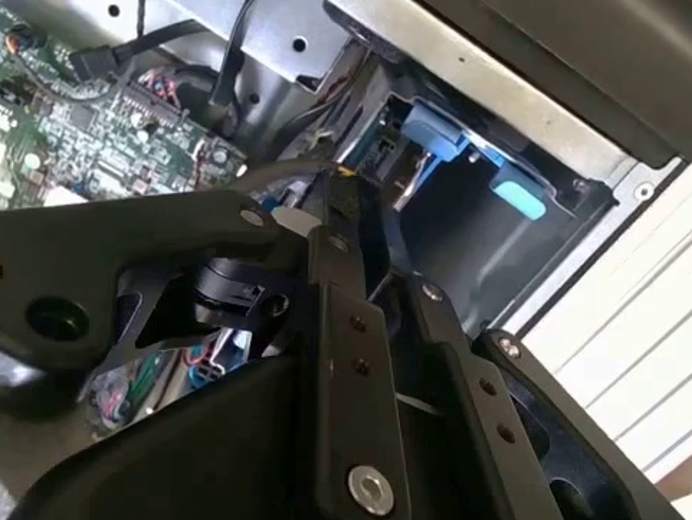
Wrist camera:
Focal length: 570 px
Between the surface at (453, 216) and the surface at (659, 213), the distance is 18.3 centimeters.
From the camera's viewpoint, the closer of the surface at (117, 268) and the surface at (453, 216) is the surface at (117, 268).
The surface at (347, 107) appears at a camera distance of 19.5 centimeters.
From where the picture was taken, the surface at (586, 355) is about 38.5 centimeters away.
